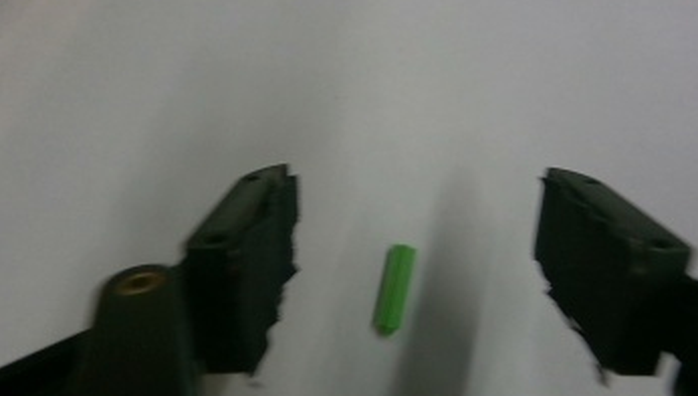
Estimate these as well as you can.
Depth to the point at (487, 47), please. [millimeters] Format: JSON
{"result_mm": 158}
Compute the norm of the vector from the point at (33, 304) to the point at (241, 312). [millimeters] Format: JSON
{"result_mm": 95}
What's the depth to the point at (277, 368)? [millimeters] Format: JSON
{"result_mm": 123}
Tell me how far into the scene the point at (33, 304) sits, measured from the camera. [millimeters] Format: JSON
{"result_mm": 130}
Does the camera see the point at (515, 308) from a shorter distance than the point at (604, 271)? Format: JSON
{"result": false}
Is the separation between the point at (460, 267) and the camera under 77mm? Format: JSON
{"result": false}
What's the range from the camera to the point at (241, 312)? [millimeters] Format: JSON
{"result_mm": 70}
